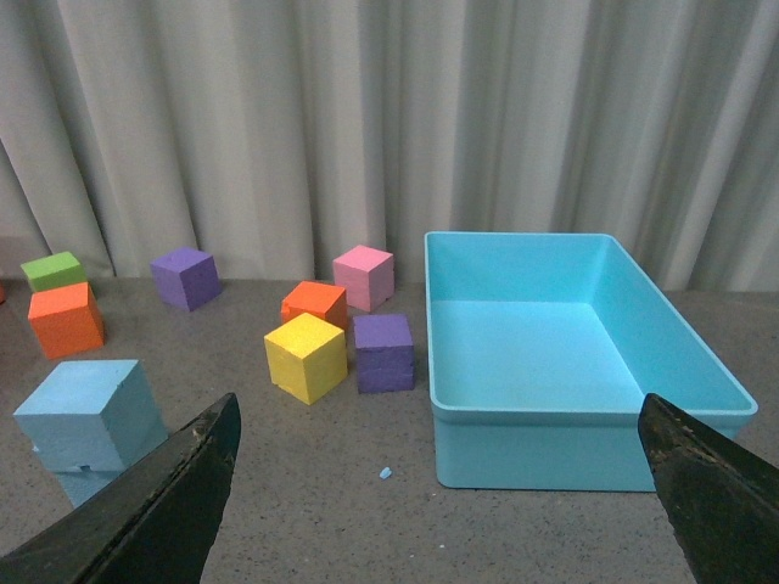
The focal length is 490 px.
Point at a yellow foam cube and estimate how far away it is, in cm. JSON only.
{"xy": [307, 347], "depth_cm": 47.6}
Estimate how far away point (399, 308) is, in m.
0.670
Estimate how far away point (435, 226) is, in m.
0.713
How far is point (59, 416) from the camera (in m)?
0.325
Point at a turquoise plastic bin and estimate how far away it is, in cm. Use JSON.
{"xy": [553, 335], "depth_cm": 59.7}
